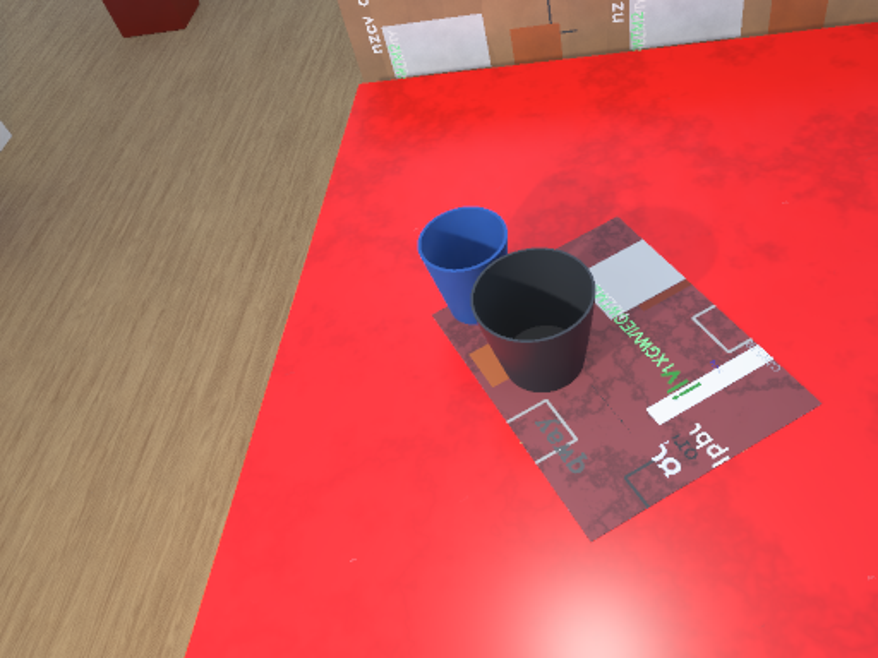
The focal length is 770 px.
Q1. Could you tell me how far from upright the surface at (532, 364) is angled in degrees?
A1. 9 degrees.

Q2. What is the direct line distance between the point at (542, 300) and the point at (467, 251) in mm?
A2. 94 mm.

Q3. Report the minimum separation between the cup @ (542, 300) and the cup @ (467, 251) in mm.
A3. 6 mm.

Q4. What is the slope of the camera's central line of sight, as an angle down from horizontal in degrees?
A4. 49 degrees.

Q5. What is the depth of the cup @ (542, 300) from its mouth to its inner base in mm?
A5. 84 mm.

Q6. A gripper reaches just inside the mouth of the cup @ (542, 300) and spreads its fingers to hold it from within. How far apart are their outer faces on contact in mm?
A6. 94 mm.

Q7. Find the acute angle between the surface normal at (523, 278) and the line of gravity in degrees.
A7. 81 degrees.

